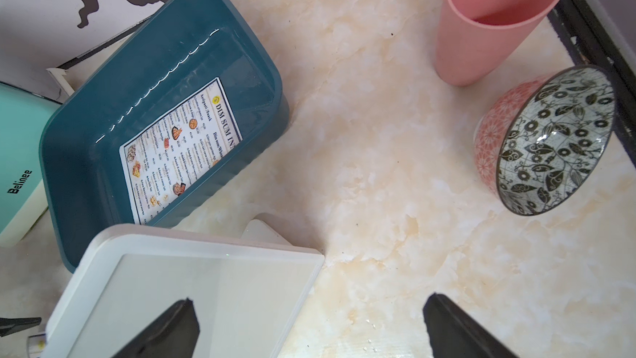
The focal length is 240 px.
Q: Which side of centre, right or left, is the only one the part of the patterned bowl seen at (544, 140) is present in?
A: Right
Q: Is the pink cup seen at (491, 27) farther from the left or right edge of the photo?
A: Left
